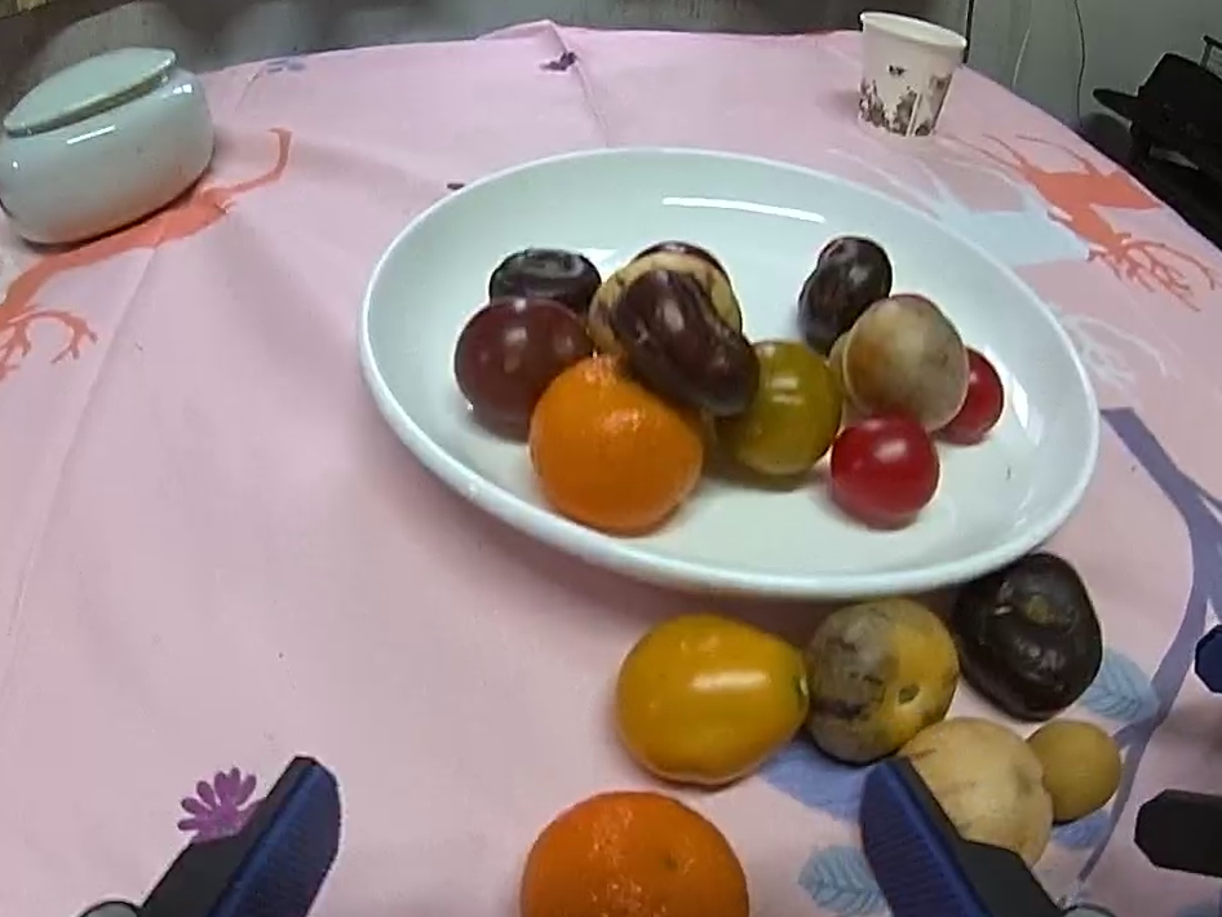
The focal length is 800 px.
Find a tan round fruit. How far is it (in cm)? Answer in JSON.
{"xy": [1081, 761], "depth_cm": 16.1}
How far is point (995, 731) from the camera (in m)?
0.16
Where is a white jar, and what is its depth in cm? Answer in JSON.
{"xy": [113, 137], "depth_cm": 31.6}
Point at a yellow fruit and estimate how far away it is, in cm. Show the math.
Position in the image: (708, 691)
Opposite edges: (616, 690), (804, 711)
Span in the image = sqrt((804 - 616)^2 + (711 - 690)^2) = 189 px
True span ≈ 4.1 cm
Distance = focal length * true span / span in the image = 800 * 4.1 / 189 = 17.4 cm
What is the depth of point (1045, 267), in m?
0.36
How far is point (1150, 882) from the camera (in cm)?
16.0
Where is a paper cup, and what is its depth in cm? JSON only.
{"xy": [908, 56], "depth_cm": 40.2}
